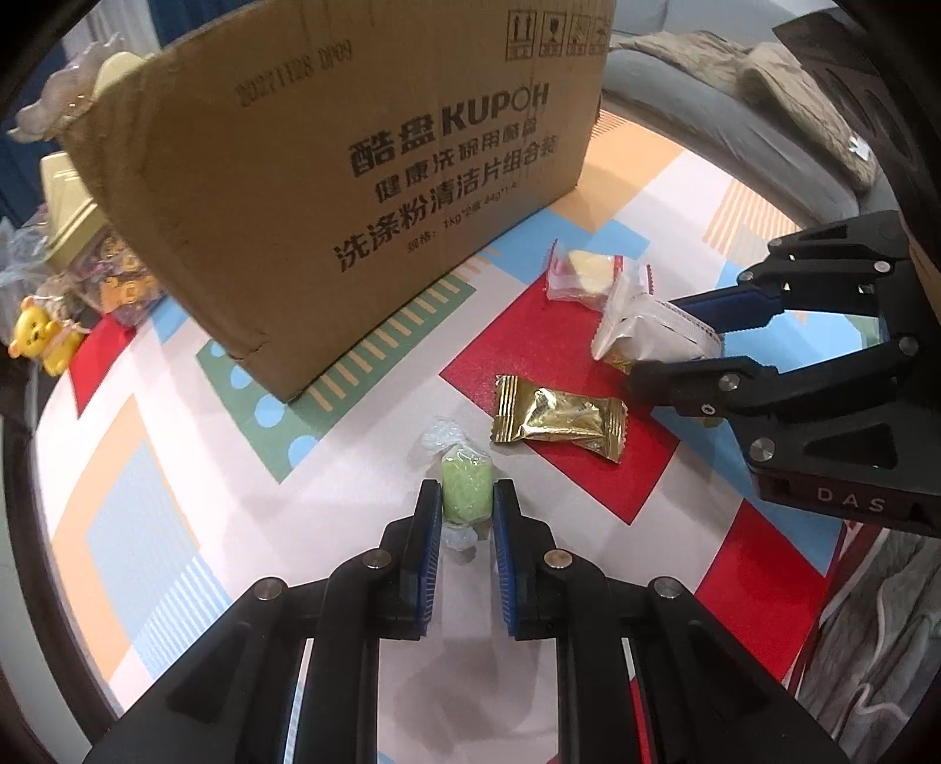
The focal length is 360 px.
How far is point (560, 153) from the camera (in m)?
0.165
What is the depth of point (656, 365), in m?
0.115
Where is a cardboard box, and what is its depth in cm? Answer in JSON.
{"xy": [302, 163], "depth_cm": 7.8}
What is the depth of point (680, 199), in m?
0.218
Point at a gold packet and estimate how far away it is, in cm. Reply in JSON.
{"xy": [530, 412], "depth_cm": 14.2}
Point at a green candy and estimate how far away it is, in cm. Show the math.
Pixel: (465, 471)
Edge pixels: (466, 445), (468, 523)
Apparent size = sqrt((468 - 466)^2 + (523 - 445)^2) = 78 px
Actual size: about 2.7 cm
Depth = focal length * actual size / apparent size = 360 * 2.7 / 78 = 12.5 cm
